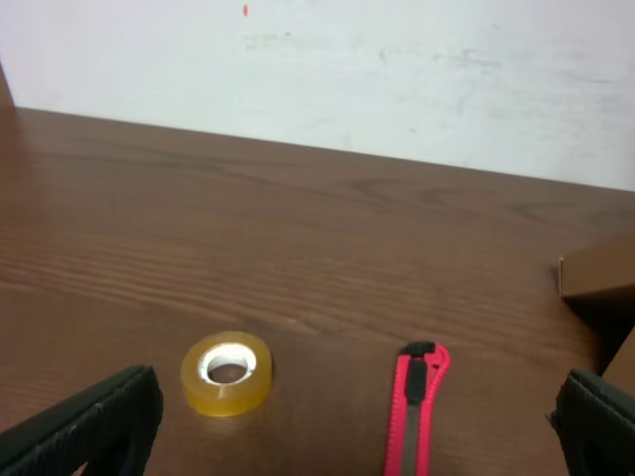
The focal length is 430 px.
The distance between the lens and the point at 560,366 is 307 millimetres.
Of the point at 420,241 and the point at 541,203, the one with the larger depth is the point at 541,203.
Ranking the point at 610,212 and the point at 68,76 by depth, the farther comes out as the point at 68,76.
The vector from the point at 420,241 to the point at 541,203 has a length of 199 millimetres.
Between the point at 231,33 and the point at 15,350, the nearer to the camera turns out to be the point at 15,350.
The point at 610,212 lies at a distance from the point at 231,33 of about 532 millimetres.
